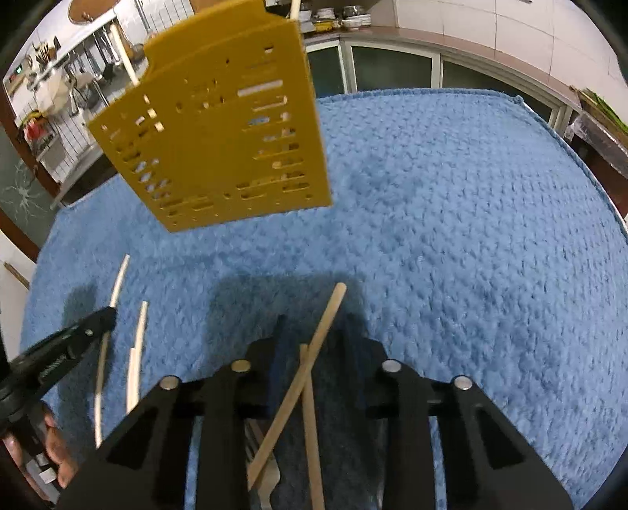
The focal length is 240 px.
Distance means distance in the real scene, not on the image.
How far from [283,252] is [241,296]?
0.133 ft

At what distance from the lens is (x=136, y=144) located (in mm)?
115

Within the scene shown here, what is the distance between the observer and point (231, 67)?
0.087m

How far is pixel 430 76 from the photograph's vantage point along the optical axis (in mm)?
680

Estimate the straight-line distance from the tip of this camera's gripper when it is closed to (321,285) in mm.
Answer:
25

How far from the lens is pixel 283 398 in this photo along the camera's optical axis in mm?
112

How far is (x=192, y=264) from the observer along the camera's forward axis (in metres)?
0.169

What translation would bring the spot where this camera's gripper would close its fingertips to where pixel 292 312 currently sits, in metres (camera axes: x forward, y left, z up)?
(0.008, 0.014, 0.005)

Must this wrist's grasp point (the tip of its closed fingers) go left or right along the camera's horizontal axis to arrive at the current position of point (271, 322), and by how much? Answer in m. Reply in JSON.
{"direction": "left", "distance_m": 0.026}

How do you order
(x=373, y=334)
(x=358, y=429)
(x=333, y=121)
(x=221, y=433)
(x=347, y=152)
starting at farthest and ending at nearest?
(x=333, y=121) → (x=347, y=152) → (x=373, y=334) → (x=358, y=429) → (x=221, y=433)

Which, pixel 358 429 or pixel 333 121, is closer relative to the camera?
pixel 358 429

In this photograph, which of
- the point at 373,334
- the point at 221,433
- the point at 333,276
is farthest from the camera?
the point at 333,276

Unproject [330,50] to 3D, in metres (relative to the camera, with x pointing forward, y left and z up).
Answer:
(0.869, -0.080, 1.026)

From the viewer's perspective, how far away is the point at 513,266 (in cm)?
12.3

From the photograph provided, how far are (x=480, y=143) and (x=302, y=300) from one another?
0.242m

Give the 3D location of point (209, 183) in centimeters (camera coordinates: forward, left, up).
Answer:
(15.2, 7.4, 5.2)

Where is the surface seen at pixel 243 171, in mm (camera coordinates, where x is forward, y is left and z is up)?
(147, 47, 57)

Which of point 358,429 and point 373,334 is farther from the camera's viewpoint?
point 373,334

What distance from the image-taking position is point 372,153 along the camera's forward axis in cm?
20.2

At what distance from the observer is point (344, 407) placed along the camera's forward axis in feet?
0.345

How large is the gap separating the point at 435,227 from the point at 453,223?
16 millimetres

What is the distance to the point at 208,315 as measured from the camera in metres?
0.145

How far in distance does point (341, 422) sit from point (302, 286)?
0.269 feet

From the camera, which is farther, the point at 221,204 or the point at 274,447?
the point at 221,204

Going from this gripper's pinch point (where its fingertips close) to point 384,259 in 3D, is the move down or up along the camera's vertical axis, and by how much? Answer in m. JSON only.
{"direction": "up", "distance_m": 0.035}

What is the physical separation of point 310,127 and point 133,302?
19.3 cm

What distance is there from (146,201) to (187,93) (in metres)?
0.104
